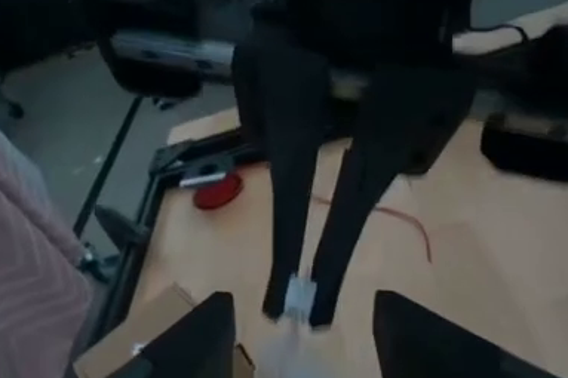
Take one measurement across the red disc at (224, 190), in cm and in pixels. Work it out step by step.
Physical size ≈ 6.2 cm
Endpoints: (195, 205), (241, 182)
Apparent size = √((241 − 195)² + (205 − 182)²) = 51 px
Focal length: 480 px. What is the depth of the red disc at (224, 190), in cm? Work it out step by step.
Depth = focal length × physical size / apparent size = 480 × 6.2 / 51 = 58.4 cm
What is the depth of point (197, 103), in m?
2.629
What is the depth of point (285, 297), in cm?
13.6
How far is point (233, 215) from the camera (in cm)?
54.2
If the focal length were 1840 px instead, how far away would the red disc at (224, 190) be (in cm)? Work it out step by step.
Depth = focal length × physical size / apparent size = 1840 × 6.2 / 51 = 223.7 cm
